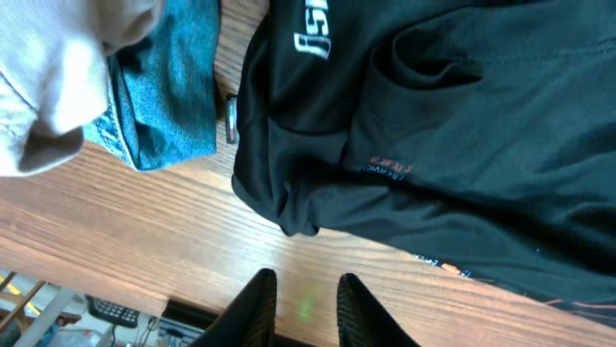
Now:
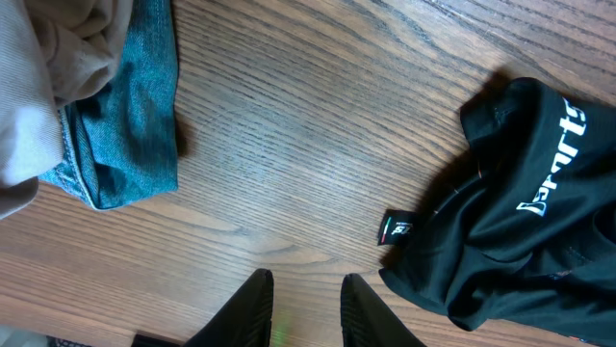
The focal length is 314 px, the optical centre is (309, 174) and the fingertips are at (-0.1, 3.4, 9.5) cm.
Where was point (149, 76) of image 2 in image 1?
[191, 29]
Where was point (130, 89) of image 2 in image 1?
[171, 43]
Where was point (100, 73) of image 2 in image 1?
[145, 17]
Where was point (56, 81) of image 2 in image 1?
[103, 18]
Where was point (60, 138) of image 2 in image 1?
[106, 82]
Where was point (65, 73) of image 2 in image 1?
[112, 9]
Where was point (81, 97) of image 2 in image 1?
[125, 43]
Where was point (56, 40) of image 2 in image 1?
out of view
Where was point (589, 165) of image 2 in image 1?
out of view
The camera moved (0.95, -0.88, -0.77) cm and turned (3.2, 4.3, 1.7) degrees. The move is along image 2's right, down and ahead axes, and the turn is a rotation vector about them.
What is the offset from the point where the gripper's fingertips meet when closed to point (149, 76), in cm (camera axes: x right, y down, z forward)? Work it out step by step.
Same point in image 1: (191, 29)
Lens distortion: small
Without the rotation = (191, 29) rotated by (-3.2, -4.3, -1.7) degrees = (162, 49)
Parallax in y = 49 - 76 = -27 px
Pixels from centre = 49 - 174 = -125 px
Depth = (focal length * move down - pixels from centre * move ahead) / parallax = (314 * (-0.88) - (-125) * (-0.77)) / (-27) = (-276.32 - 96.25) / (-27) = -372.57 / (-27) = 13.8 cm
Right of the camera = (x - centre x) * depth / focal length = (149 - 309) * 13.8 / 314 = -7.0 cm
Down from the camera = (y - centre y) * depth / focal length = (76 - 174) * 13.8 / 314 = -4.3 cm
From the fingertips = (right, down, depth) - fingertips = (-7.0, -4.3, 13.8) - (-0.1, 3.4, 9.5) = (-6.9, -7.7, 4.3) cm
Between the fingers? no
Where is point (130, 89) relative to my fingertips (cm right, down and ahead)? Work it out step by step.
Same point in image 1: (171, 43)
Lens distortion: small
Without the rotation = (171, 43) rotated by (-3.2, -4.3, -1.7) degrees = (142, 63)
Parallax in y = 63 - 89 = -26 px
Pixels from centre = 63 - 174 = -111 px
Depth = (focal length * move down - pixels from centre * move ahead) / parallax = (314 * (-0.88) - (-111) * (-0.77)) / (-26) = (-276.32 - 85.47) / (-26) = -361.79 / (-26) = 13.9 cm
Right of the camera = (x - centre x) * depth / focal length = (130 - 309) * 13.9 / 314 = -7.9 cm
Down from the camera = (y - centre y) * depth / focal length = (89 - 174) * 13.9 / 314 = -3.8 cm
From the fingertips = (right, down, depth) - fingertips = (-7.9, -3.8, 13.9) - (-0.1, 3.4, 9.5) = (-7.8, -7.2, 4.4) cm
Between the fingers? no
